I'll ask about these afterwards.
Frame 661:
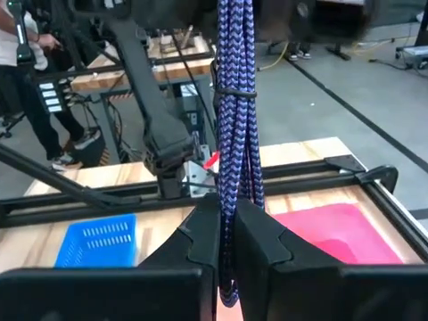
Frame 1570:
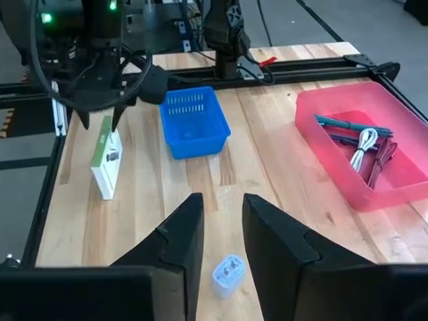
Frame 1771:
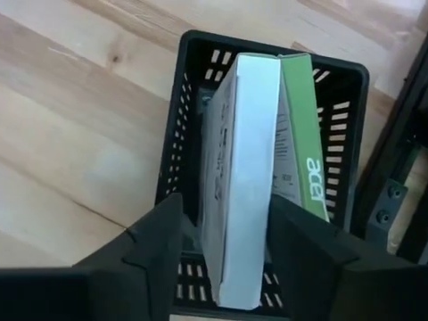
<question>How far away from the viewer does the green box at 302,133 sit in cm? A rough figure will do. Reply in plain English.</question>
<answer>As far as I can tell, the green box at 302,133 is 13 centimeters from the camera.</answer>
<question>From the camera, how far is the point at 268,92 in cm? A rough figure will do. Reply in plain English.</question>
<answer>The z-distance from the camera to the point at 268,92 is 10 centimeters.</answer>
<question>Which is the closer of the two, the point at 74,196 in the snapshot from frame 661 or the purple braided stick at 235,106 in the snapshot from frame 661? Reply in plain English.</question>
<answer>In the comparison between the point at 74,196 in the snapshot from frame 661 and the purple braided stick at 235,106 in the snapshot from frame 661, the closer to the camera is the purple braided stick at 235,106 in the snapshot from frame 661.</answer>
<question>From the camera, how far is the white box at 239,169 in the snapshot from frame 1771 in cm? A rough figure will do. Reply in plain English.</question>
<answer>The white box at 239,169 in the snapshot from frame 1771 has a depth from the camera of 10 centimeters.</answer>
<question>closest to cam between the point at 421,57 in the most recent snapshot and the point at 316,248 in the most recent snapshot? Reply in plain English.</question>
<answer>The nearer to the camera, of the point at 421,57 in the most recent snapshot and the point at 316,248 in the most recent snapshot, is the point at 316,248 in the most recent snapshot.</answer>
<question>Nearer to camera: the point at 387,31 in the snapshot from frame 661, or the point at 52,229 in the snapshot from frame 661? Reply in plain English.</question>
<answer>For the point at 387,31 in the snapshot from frame 661 versus the point at 52,229 in the snapshot from frame 661, closer to the camera is the point at 52,229 in the snapshot from frame 661.</answer>
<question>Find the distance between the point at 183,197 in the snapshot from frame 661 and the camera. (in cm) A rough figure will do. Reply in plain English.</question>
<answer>The scene depth at the point at 183,197 in the snapshot from frame 661 is 56 centimeters.</answer>
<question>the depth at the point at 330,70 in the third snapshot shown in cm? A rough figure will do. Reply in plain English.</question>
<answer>The estimated depth of the point at 330,70 in the third snapshot shown from the camera is 18 centimeters.</answer>
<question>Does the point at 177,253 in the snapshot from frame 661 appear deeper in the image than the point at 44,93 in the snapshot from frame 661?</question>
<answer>No</answer>
